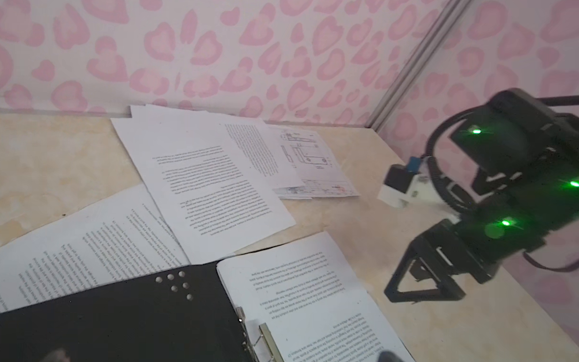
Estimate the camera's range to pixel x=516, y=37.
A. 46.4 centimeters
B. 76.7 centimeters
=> B
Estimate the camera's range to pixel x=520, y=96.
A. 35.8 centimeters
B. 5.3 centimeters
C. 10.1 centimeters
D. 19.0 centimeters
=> A
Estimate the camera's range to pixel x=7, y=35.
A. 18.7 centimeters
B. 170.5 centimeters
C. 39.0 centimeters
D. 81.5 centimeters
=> C
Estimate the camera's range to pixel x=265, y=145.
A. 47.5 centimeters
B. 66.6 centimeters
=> B
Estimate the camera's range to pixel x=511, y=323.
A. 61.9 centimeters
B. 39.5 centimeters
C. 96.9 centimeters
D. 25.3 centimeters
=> A
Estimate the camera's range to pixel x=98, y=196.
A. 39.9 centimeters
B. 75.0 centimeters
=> A
